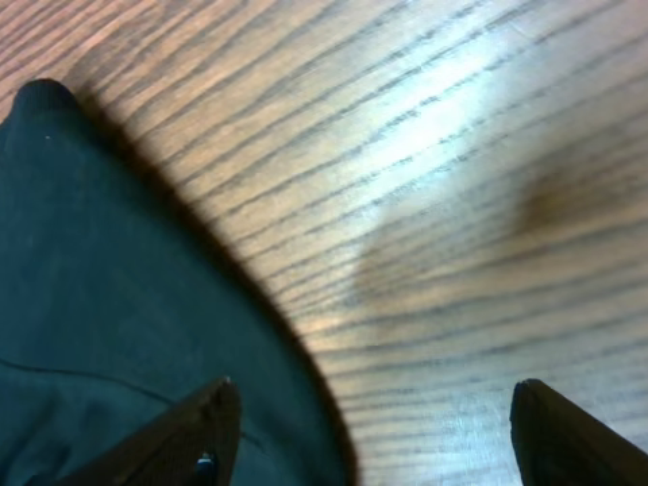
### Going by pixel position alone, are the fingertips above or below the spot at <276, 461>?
Above

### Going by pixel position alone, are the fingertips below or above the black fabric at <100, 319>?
Below

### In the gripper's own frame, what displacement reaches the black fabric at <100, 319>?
114 millimetres to the left, 33 millimetres down and 78 millimetres forward

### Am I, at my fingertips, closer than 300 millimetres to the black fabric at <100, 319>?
Yes

